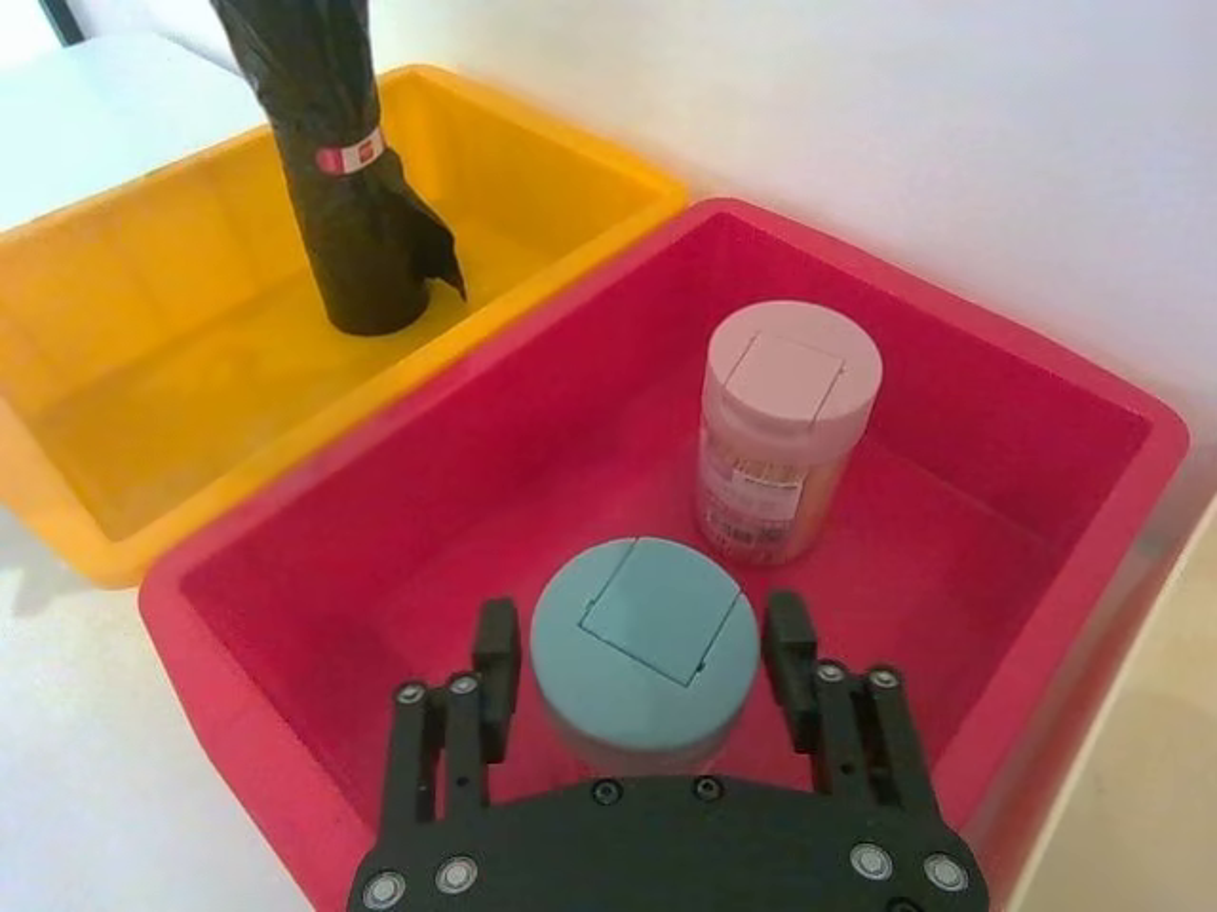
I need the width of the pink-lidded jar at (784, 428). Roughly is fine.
45 mm.
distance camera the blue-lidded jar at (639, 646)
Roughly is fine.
156 mm.
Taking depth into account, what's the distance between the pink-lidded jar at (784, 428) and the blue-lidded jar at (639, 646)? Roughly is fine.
77 mm.
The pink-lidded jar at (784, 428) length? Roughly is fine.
86 mm.
